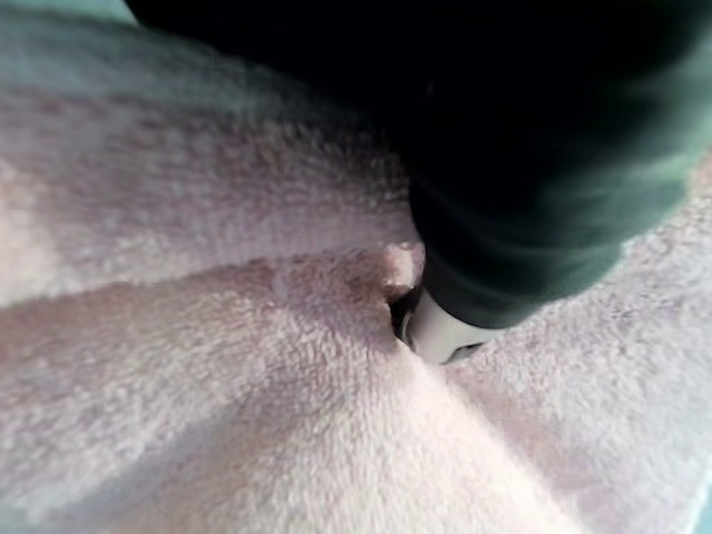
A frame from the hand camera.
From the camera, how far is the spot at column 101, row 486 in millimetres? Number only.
92

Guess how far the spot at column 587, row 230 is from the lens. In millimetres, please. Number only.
69

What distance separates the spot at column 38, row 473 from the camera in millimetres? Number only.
87

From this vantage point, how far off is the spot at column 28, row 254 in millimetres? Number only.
76

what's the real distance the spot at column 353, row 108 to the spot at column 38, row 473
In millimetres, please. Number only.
119

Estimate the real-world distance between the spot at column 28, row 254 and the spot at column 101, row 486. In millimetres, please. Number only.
62

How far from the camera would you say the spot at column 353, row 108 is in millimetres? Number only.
81

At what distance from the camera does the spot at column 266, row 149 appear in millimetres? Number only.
76

